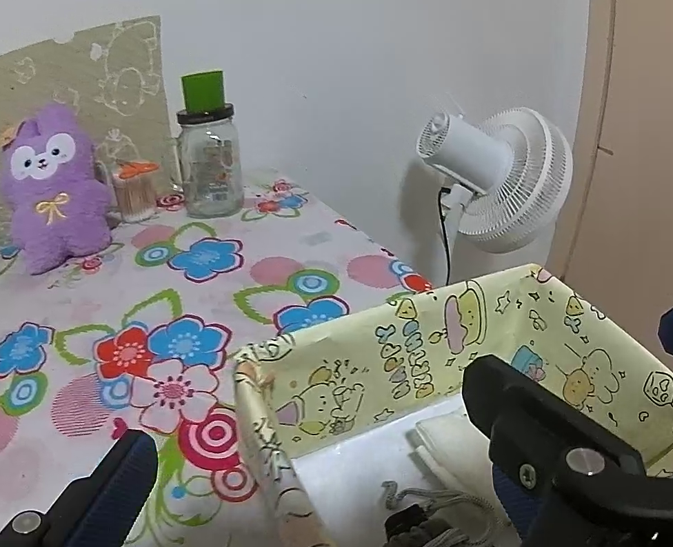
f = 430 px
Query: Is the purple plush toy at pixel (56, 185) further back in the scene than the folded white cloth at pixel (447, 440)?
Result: yep
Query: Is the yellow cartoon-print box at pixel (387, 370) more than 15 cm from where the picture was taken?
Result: yep
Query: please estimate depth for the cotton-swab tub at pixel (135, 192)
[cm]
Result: Approximately 51.6 cm.
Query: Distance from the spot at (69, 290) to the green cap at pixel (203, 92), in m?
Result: I get 0.275 m.
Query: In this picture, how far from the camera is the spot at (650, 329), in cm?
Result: Maybe 93.8 cm.
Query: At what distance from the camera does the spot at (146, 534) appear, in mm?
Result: I'd say 189 mm.
